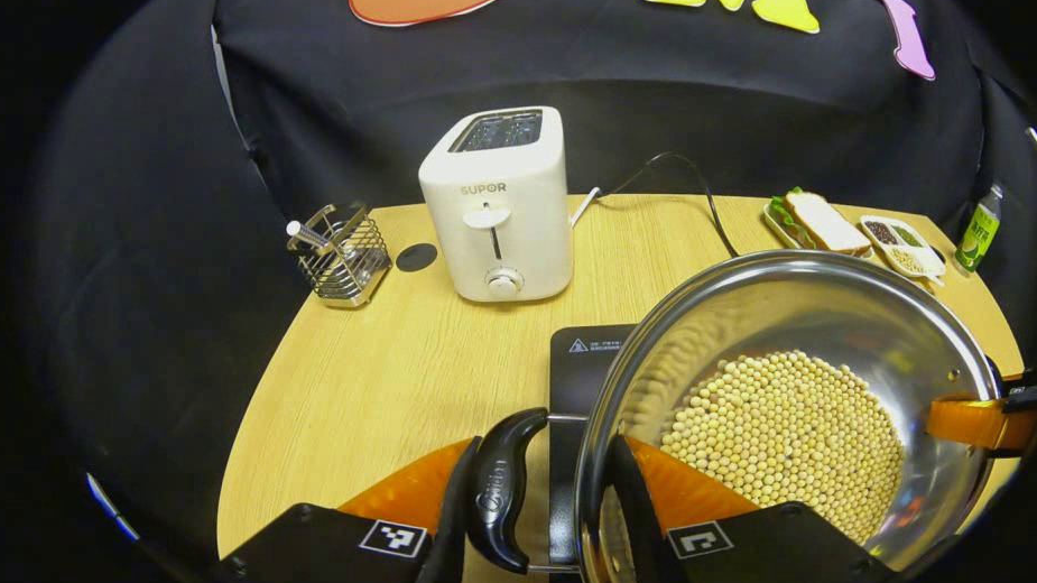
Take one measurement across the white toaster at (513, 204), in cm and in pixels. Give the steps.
Actual span ≈ 10.7 cm
Endpoints: (429, 212), (565, 200)
Span in the image = √((565 − 429)² + (212 − 200)²) = 137 px
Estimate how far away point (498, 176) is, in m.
0.239
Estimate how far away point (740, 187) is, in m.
0.548
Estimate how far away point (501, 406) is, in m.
0.258
